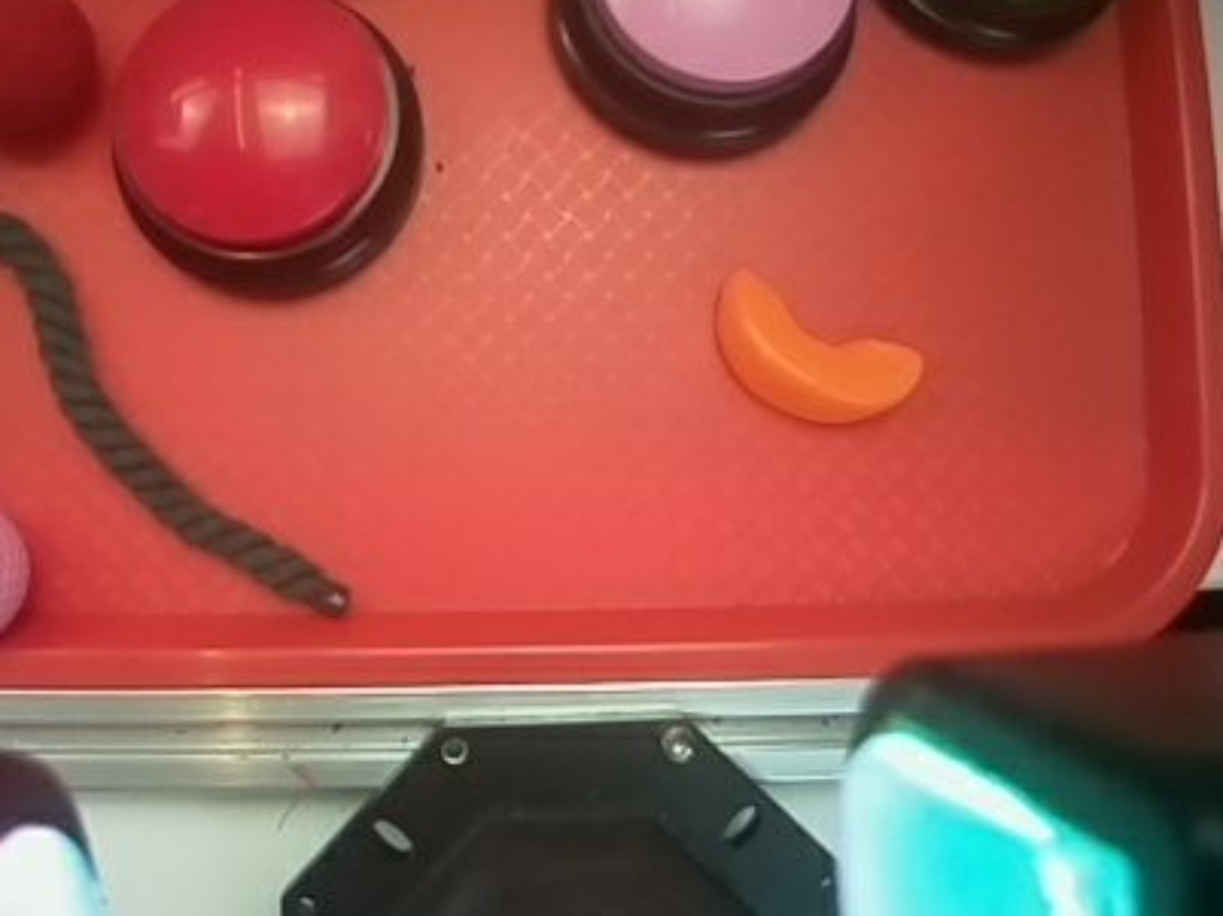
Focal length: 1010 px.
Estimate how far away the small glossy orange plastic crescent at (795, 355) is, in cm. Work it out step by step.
True size ≈ 5.5 cm
Endpoints: (717, 319), (896, 403)
Apparent size = √((896 - 717)² + (403 - 319)²) = 198 px
Depth = focal length × true size / apparent size = 1010 × 5.5 / 198 = 28.1 cm
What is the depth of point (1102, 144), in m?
0.29
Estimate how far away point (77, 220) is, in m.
0.29
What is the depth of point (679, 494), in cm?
28.9
